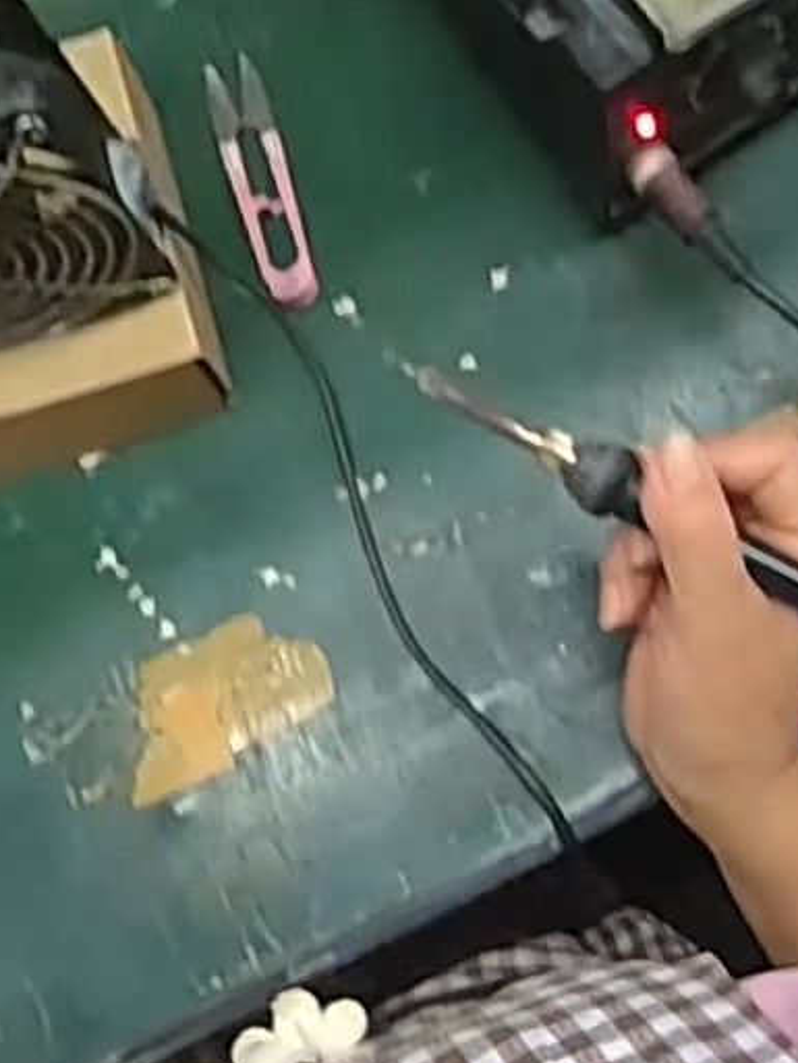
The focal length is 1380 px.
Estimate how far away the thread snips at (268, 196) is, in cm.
52.7
